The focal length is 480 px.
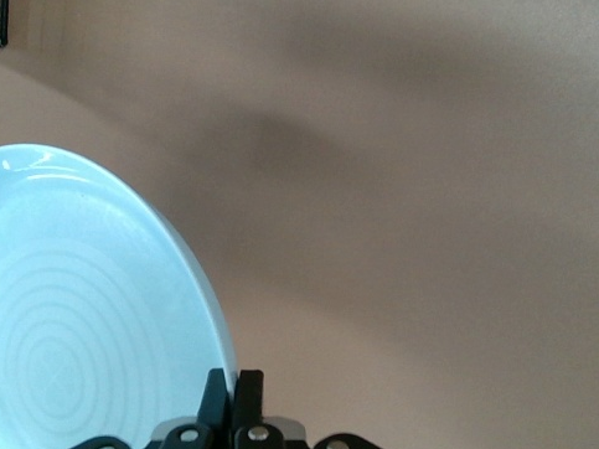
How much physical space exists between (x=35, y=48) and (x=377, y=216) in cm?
35.5

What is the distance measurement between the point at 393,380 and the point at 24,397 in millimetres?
293

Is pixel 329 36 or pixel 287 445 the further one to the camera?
pixel 329 36

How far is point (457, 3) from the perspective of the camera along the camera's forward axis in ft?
0.984

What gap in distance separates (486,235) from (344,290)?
0.118m

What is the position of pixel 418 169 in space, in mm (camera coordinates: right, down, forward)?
(83, -39, 341)

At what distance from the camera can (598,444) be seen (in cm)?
35.7

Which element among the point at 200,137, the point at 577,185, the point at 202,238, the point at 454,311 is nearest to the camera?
the point at 577,185

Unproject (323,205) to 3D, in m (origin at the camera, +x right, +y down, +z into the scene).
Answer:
(0.018, -0.015, 0.377)

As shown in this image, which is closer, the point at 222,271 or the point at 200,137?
the point at 200,137

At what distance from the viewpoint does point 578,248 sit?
320mm

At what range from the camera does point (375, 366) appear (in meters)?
0.406

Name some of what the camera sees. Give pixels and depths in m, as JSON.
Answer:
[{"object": "plate", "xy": [41, 331], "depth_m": 0.182}]

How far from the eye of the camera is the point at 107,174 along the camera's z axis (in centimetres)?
15.2

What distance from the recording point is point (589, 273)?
32.2cm

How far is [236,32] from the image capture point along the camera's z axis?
358mm

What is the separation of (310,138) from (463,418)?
25.3 cm

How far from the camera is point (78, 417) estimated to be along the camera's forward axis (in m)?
0.179
